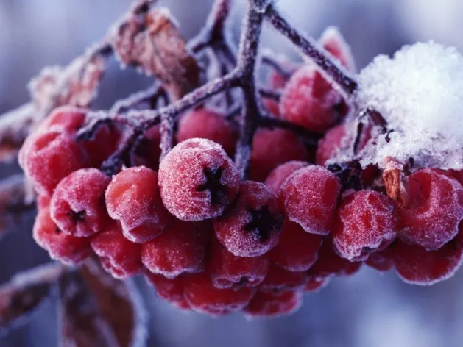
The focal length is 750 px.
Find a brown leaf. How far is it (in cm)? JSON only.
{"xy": [157, 50], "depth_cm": 9.0}
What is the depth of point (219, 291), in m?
0.080
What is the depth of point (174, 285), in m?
0.082
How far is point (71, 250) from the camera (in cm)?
8.0
